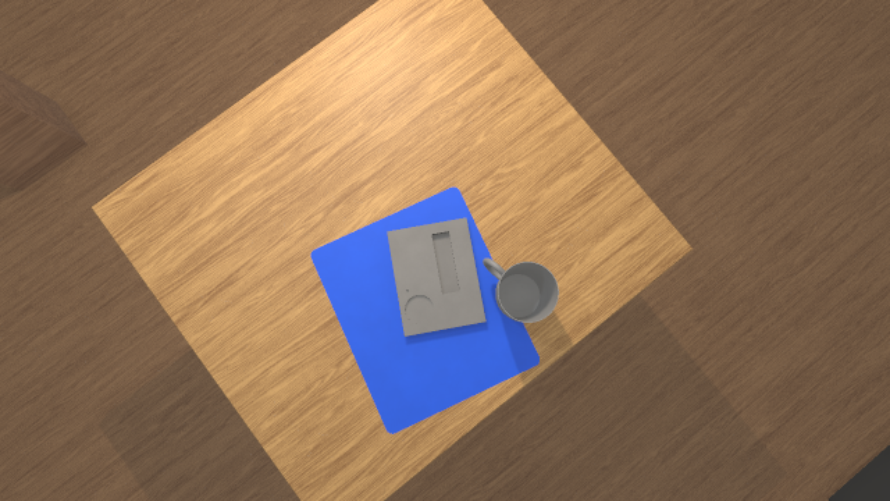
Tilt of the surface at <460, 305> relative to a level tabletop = 0 degrees
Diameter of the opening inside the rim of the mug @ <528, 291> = 3.7 inches
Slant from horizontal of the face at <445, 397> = 0 degrees
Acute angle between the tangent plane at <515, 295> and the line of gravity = 90 degrees
